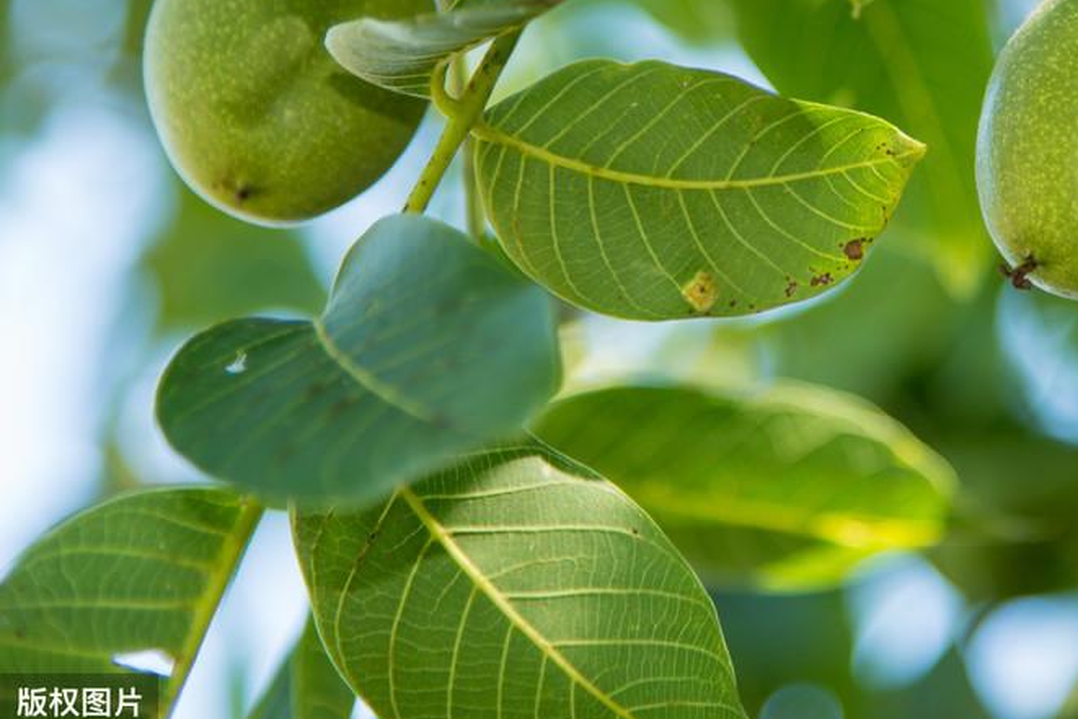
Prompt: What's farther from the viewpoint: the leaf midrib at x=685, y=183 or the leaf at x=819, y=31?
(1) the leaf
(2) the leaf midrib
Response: 1

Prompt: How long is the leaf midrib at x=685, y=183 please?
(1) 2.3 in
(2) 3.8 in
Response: 1

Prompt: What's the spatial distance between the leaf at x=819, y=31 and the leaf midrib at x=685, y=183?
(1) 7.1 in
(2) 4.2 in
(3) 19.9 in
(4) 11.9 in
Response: 2

